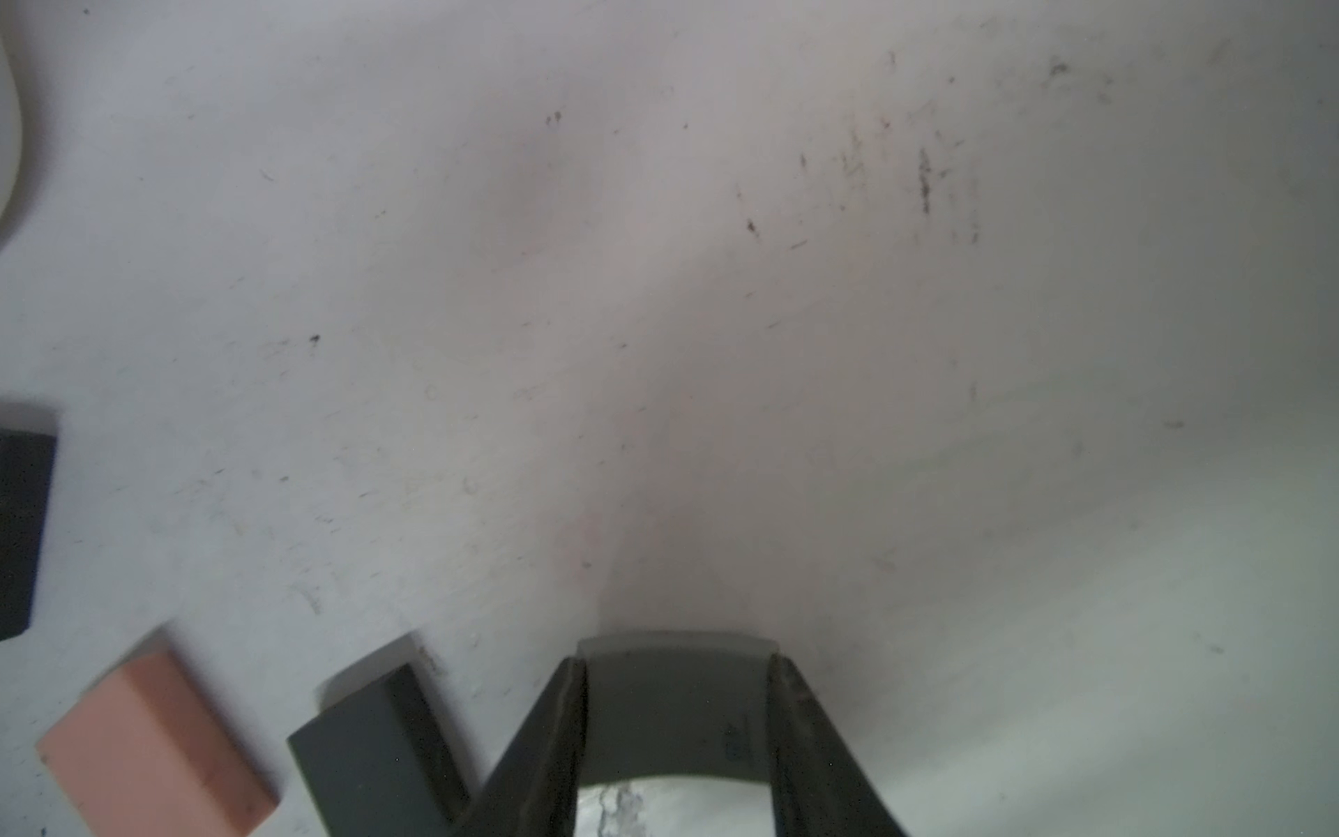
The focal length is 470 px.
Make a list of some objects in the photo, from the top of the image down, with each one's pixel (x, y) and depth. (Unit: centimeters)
1. pink block: [142, 753], 10.1 cm
2. black block: [377, 762], 10.2 cm

